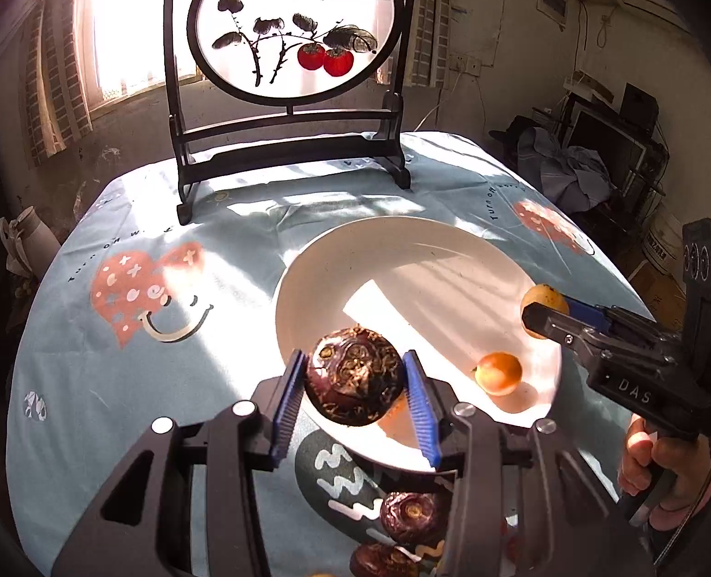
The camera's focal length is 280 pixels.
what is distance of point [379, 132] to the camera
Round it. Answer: 0.45 meters.
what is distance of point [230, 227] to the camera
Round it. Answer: 0.31 meters.
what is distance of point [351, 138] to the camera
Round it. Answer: 0.41 meters.
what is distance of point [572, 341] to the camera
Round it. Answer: 0.12 meters.
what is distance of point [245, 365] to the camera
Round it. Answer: 0.21 meters.
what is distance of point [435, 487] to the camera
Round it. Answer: 0.14 meters.
